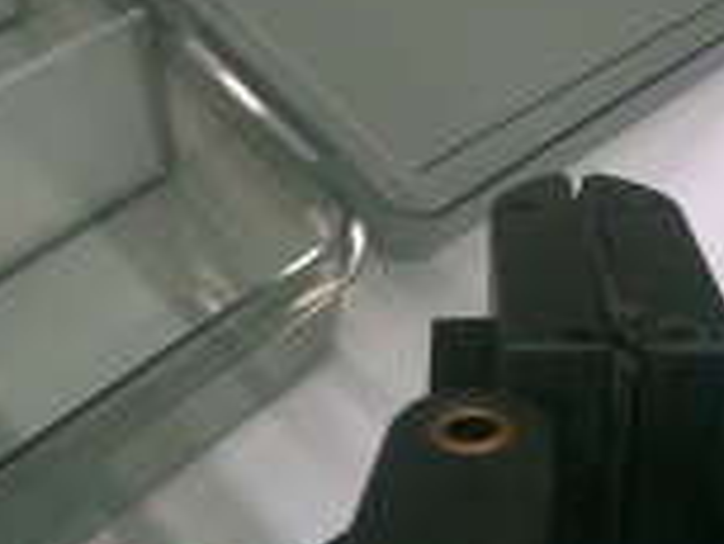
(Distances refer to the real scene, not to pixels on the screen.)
line length the spot at (466, 243) to the spot at (291, 314): 59 millimeters
farthest of the spot at (281, 352) and the spot at (291, 314): The spot at (281, 352)
lens-to-spot at (201, 82) distance: 151 millimeters
the spot at (603, 82) observed depth: 207 millimeters
sensor-to-spot at (466, 243) distance: 188 millimeters
